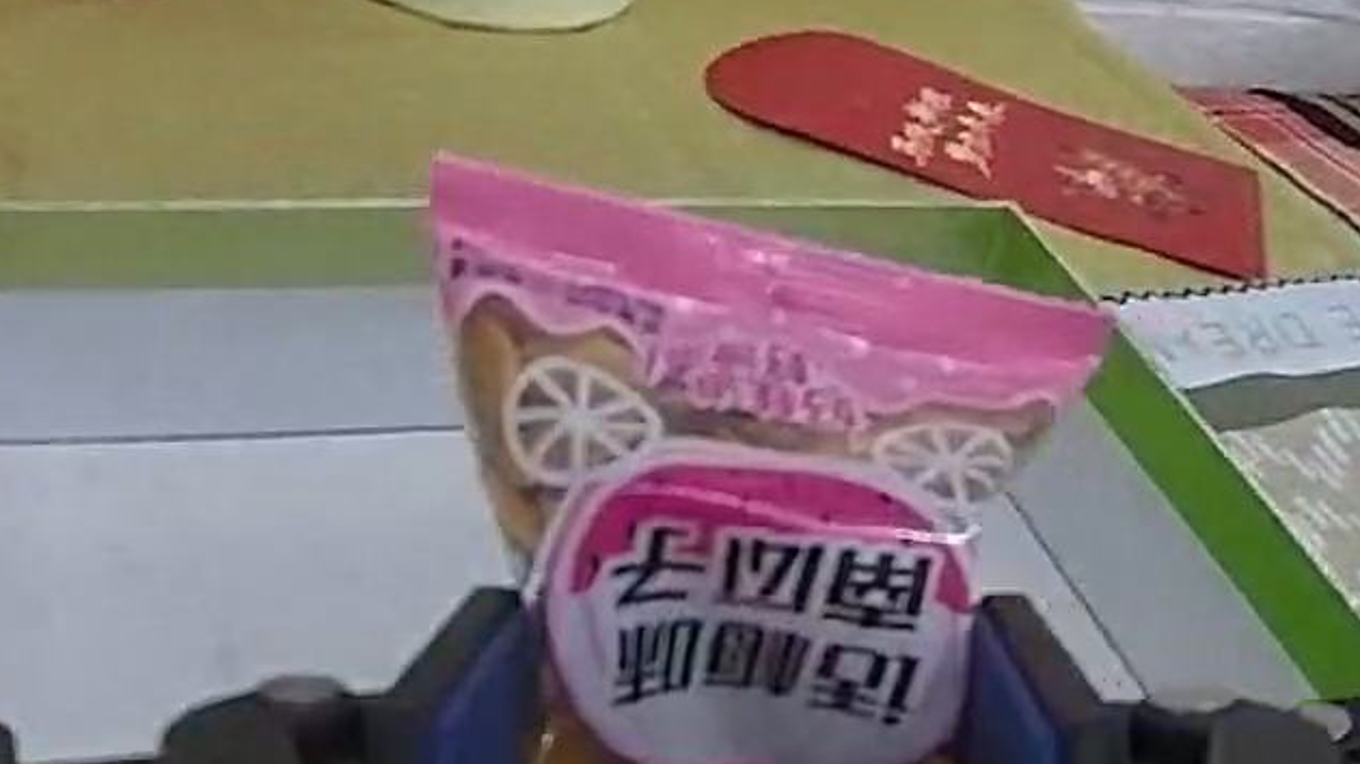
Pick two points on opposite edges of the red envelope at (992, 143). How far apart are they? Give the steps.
Actual span ≈ 22.9 cm
Edge pixels: (726, 53), (1262, 235)
Apparent span = √((1262 − 726)² + (235 − 53)²) = 566 px
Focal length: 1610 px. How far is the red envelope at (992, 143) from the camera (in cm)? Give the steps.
Distance from the camera = focal length × actual span ÷ apparent span = 1610 × 22.9 ÷ 566 = 65.1 cm
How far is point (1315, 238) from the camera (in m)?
0.634
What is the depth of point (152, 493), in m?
0.364
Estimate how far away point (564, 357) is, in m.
0.160
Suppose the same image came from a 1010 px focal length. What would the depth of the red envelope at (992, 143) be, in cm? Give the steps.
Distance from the camera = focal length × actual span ÷ apparent span = 1010 × 22.9 ÷ 566 = 40.9 cm
